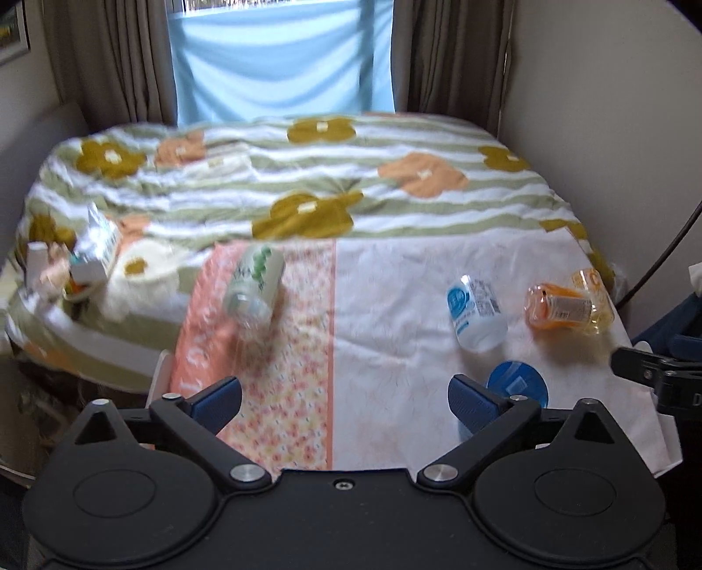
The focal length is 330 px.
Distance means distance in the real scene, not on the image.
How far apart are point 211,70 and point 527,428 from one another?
1797 millimetres

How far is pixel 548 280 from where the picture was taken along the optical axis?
1.436 feet

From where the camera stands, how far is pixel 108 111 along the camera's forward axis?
42.47 inches

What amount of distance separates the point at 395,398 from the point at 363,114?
1.280m

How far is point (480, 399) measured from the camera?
0.361 ft

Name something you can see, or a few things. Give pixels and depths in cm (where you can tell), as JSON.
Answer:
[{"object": "flowered quilt", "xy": [307, 184], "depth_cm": 91.6}, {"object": "green-labelled cup", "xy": [255, 285], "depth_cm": 35.9}, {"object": "blue cup", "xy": [518, 386], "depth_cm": 24.8}, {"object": "clear blue-labelled cup", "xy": [476, 311]}]

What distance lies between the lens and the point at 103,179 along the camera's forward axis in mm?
884

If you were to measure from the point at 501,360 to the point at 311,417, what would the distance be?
232mm

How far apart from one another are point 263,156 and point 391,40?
863 mm

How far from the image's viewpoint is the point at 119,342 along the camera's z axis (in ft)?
2.059

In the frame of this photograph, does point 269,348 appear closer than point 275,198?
Yes

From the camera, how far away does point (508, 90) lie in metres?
1.154

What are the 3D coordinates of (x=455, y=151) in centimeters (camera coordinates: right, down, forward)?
(40.6, -56.6, 105.9)

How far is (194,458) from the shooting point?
0.219ft

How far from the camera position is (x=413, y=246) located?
479 millimetres

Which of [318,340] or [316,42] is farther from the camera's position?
[316,42]

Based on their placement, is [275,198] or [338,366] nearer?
[338,366]

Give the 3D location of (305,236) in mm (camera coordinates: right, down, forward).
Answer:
(-92, -163, 759)
